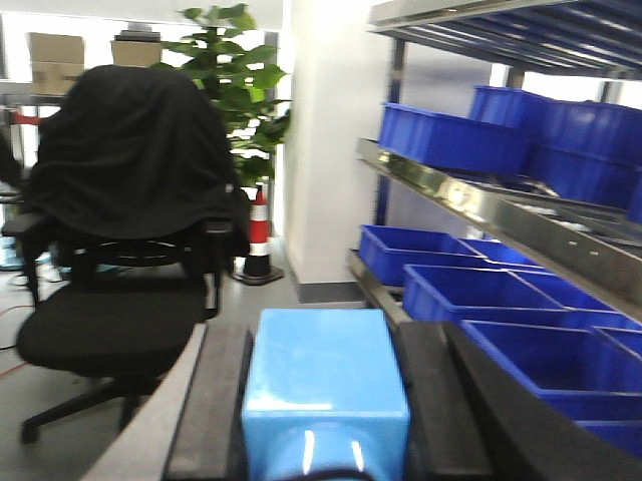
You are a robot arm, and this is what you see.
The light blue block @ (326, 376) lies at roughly 0.3 ft from the camera.
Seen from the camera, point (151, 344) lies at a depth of 4.5 ft.
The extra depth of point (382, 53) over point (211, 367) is 7.0 ft.
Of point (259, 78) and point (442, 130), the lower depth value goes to point (442, 130).
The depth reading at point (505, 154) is 5.4 ft.
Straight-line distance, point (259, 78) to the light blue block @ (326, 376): 8.9 ft.
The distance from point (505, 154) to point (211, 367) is 5.6 ft.
